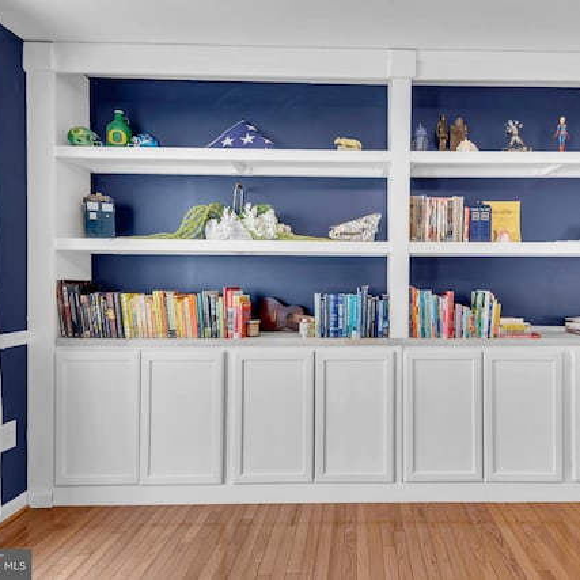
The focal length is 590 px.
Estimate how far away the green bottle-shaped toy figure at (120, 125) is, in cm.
335.4
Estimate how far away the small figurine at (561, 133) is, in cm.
348.8
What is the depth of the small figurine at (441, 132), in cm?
350.6
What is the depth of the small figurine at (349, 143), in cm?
339.8
